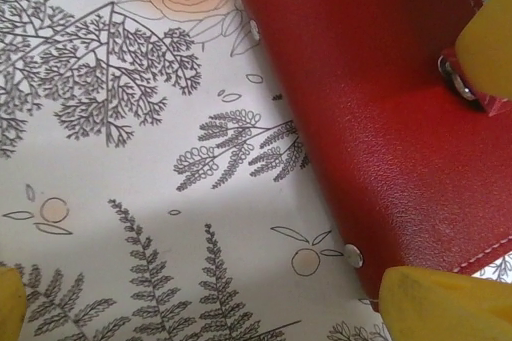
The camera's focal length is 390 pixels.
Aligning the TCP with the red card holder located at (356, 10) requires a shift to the right.
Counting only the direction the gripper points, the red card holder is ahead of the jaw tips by 2 inches.
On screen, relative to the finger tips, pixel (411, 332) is lower.
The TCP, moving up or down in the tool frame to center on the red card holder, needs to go 2 inches up.
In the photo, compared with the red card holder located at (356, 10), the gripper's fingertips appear lower.
